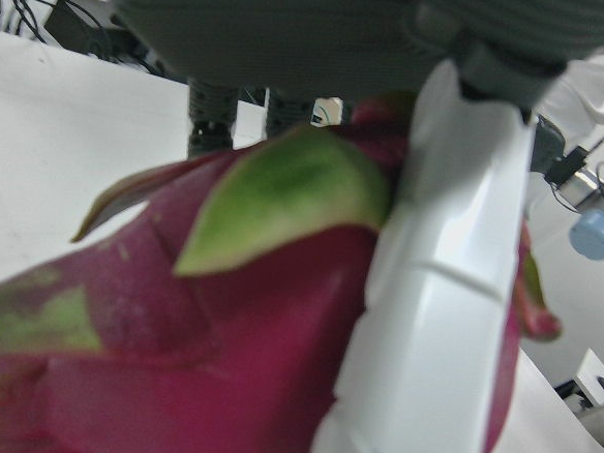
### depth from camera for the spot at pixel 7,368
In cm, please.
roughly 8.6 centimeters

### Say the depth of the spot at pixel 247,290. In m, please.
roughly 0.080 meters

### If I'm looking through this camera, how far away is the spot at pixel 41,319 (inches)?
roughly 3.1 inches

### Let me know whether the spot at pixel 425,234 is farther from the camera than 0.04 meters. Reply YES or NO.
YES

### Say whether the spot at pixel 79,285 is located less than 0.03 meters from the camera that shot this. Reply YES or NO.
NO

